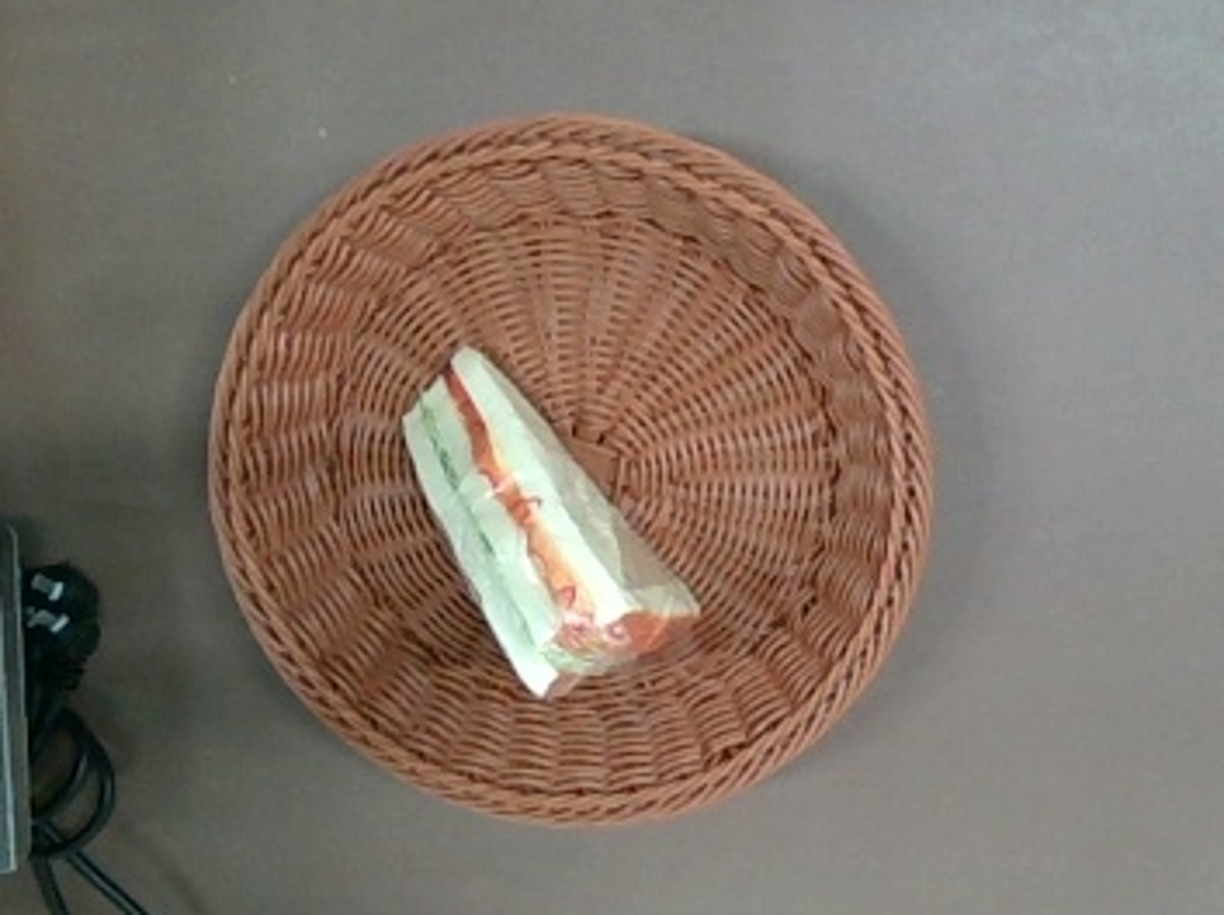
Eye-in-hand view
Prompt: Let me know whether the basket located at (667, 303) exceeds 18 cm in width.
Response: Yes.

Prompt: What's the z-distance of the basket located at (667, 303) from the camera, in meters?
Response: 0.567 m.

